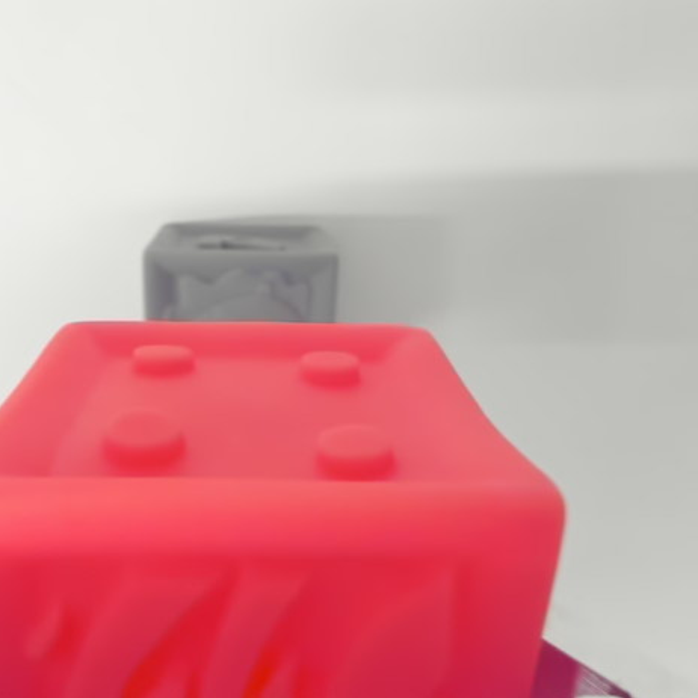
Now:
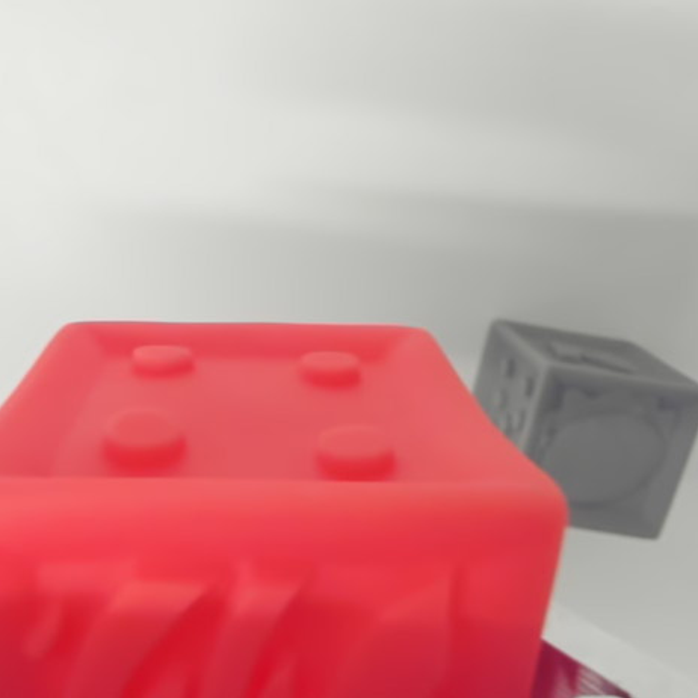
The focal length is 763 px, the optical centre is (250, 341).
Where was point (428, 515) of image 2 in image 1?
moved
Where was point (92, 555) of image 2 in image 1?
moved
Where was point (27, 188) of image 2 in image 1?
out of view
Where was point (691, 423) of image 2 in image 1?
[326, 293]
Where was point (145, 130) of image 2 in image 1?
out of view
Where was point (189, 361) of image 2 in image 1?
moved
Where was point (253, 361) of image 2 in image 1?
moved
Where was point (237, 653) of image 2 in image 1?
moved
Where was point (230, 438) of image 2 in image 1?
moved
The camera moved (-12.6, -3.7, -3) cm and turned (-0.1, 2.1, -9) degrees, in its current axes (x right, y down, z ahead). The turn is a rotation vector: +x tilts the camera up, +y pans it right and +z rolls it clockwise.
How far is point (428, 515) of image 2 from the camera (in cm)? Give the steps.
In image 1: it moved, so can't triangulate
Depth by eye ~ 6.8 cm
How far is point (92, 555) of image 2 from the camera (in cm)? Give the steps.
In image 1: it moved, so can't triangulate
Depth by eye ~ 6.7 cm
